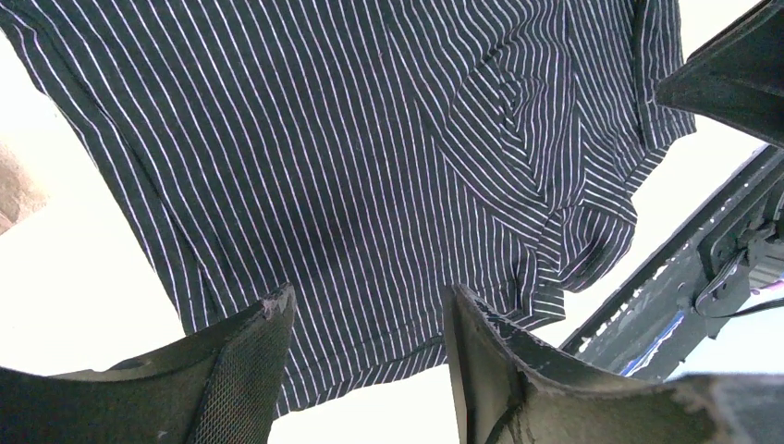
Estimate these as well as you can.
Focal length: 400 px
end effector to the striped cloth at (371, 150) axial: 0.066 meters
